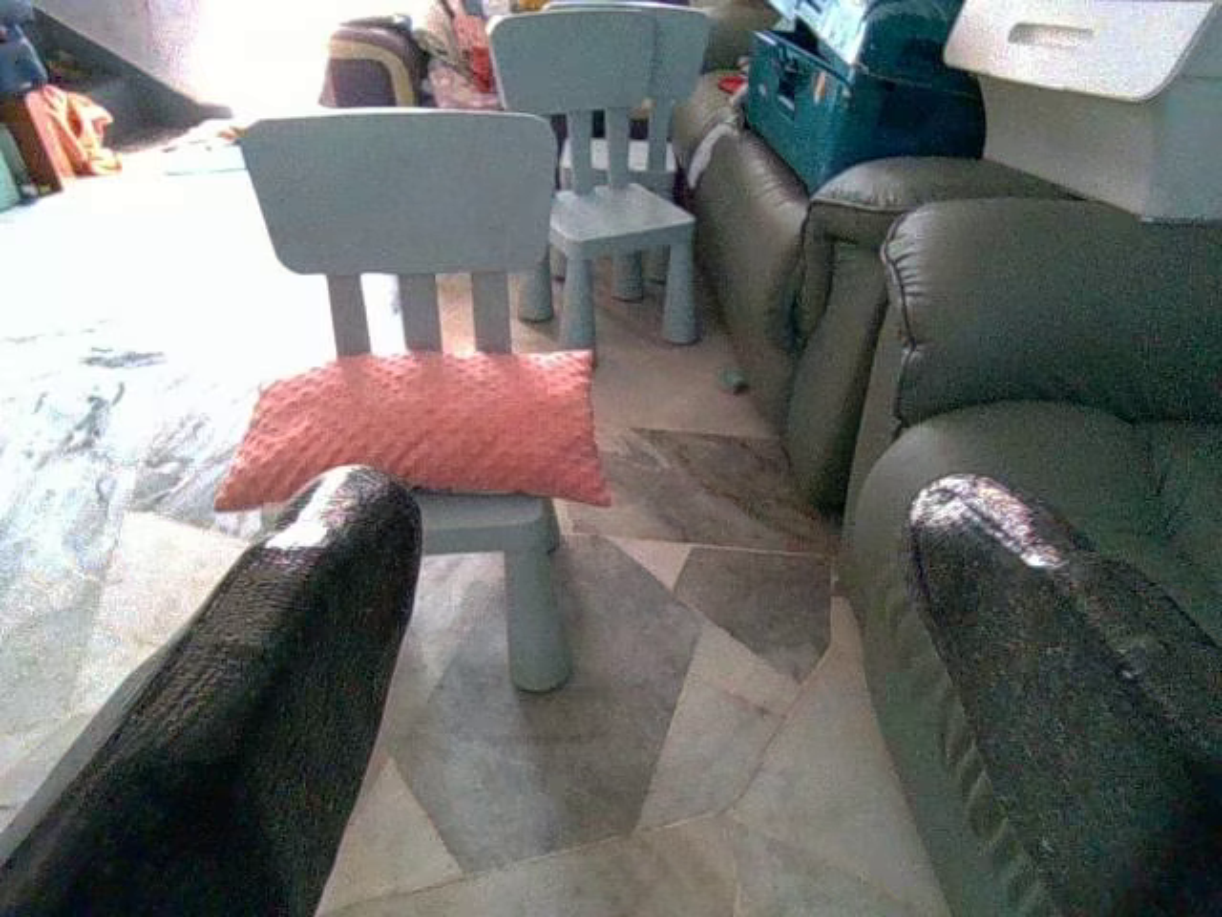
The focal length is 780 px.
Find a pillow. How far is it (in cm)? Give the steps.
Pixel: (447, 421)
Edges: (246, 432), (592, 428)
Size in the image = sqrt((592 - 246)^2 + (432 - 428)^2) = 346 px
True size ≈ 40.5 cm
Depth = focal length * true size / size in the image = 780 * 40.5 / 346 = 91.3 cm
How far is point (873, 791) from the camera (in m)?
0.941
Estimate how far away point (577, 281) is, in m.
1.597
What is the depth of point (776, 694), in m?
1.047
